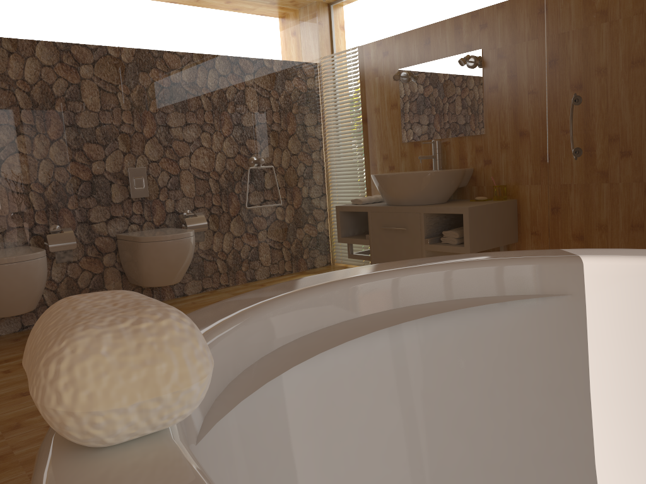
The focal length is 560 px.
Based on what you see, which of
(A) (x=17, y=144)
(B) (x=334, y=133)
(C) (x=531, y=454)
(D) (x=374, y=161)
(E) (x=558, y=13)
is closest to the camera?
(C) (x=531, y=454)

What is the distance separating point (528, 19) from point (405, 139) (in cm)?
115

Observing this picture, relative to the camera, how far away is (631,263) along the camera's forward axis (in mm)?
776

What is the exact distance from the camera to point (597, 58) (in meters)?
2.38

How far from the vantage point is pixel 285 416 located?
2.13 ft

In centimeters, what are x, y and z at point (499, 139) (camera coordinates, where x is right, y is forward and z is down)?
(110, 347, -64)

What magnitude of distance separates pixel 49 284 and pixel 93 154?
0.85 metres

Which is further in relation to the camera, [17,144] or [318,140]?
[318,140]

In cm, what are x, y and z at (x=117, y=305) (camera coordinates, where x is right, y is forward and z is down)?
(-13, 36, 4)

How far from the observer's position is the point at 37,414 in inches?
82.8

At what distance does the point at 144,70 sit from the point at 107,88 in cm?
29

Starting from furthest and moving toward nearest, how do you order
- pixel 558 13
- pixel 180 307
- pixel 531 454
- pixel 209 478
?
1. pixel 180 307
2. pixel 558 13
3. pixel 531 454
4. pixel 209 478

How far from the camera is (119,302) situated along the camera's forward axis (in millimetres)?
371

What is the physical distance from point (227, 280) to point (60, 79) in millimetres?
1748

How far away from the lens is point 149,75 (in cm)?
374

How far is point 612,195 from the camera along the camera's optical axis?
2.45m

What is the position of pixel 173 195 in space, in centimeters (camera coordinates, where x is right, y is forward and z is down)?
(-104, 389, -33)

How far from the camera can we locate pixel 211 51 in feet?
13.2

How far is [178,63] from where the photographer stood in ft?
12.7

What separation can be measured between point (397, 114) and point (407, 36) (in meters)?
0.54

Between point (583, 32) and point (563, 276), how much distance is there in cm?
196
